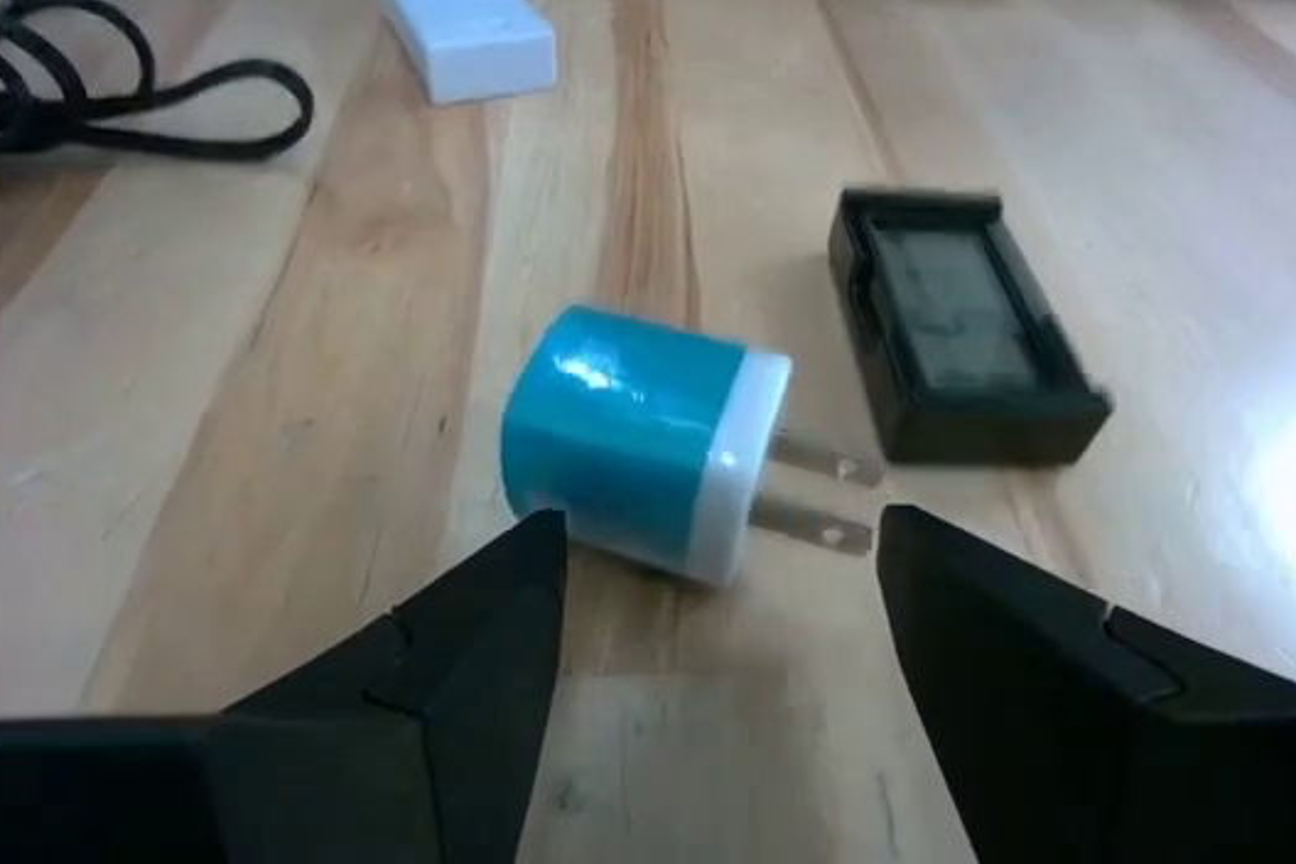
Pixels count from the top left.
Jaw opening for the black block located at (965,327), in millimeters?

37

